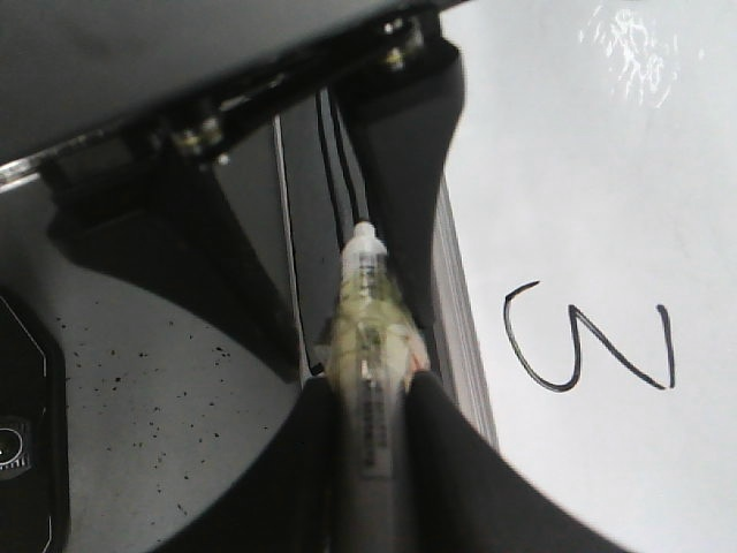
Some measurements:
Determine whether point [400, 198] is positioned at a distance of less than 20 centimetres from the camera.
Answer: yes
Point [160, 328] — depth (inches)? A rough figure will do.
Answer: It's roughly 41 inches from the lens.
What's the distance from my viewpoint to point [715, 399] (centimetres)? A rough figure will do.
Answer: Somewhere near 25 centimetres.
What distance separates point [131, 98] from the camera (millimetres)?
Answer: It's 62 millimetres away.
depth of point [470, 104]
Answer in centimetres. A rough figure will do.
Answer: 35 centimetres.
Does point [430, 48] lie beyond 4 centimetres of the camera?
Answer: yes
